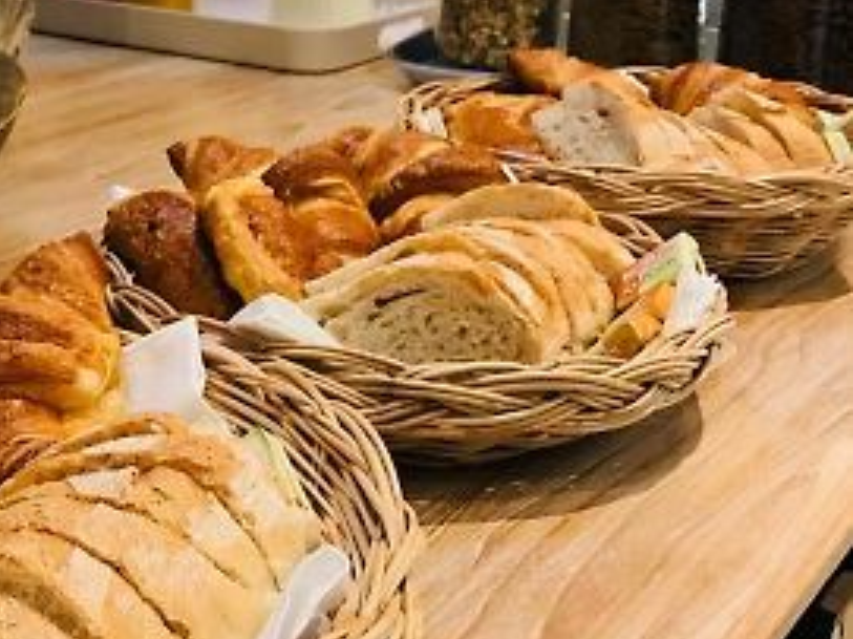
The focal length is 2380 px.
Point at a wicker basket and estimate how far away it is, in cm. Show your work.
Location: (470, 385)
Opposite edges: (118, 316), (690, 391)
Apparent size = sqrt((690 - 118)^2 + (391 - 316)^2) = 577 px
Physical size: about 26.5 cm
Distance = focal length * physical size / apparent size = 2380 * 26.5 / 577 = 109.3 cm
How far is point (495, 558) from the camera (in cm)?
105.9
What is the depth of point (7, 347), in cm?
104.9
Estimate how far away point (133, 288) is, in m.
1.207
